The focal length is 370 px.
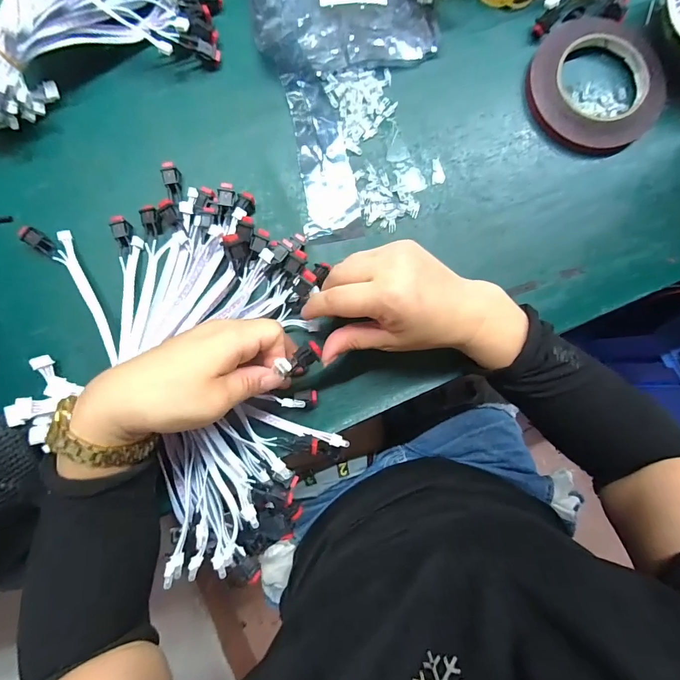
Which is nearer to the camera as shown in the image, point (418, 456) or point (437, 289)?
point (437, 289)

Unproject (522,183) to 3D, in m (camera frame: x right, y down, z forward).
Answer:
(0.167, -0.143, 0.336)

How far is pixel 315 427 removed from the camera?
0.32 metres

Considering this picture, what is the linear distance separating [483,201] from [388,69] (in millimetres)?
146

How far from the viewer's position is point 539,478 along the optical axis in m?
0.41

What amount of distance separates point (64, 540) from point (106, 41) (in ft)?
1.27

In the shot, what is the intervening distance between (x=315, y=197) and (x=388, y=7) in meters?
0.19

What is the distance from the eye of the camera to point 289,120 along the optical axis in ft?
1.09

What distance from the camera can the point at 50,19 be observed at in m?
0.29

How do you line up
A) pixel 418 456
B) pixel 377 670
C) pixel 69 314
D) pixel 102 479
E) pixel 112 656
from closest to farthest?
pixel 377 670, pixel 102 479, pixel 112 656, pixel 69 314, pixel 418 456

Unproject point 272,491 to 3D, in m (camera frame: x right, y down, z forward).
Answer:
(-0.053, 0.120, 0.296)

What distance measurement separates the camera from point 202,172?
334mm

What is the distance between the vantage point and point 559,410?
0.31 meters

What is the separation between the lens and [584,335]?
79.6 cm

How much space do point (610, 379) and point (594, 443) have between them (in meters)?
0.06

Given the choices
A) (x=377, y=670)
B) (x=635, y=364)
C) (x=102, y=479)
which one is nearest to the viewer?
(x=377, y=670)

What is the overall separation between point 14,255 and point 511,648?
1.423 feet

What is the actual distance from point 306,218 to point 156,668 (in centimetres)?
36.5

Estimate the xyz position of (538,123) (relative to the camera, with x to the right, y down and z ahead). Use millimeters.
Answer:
(184, -200, 341)

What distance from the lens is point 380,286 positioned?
237 mm

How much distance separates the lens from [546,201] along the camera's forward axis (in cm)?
33.6

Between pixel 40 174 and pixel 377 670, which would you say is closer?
pixel 377 670

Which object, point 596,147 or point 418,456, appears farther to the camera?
point 418,456
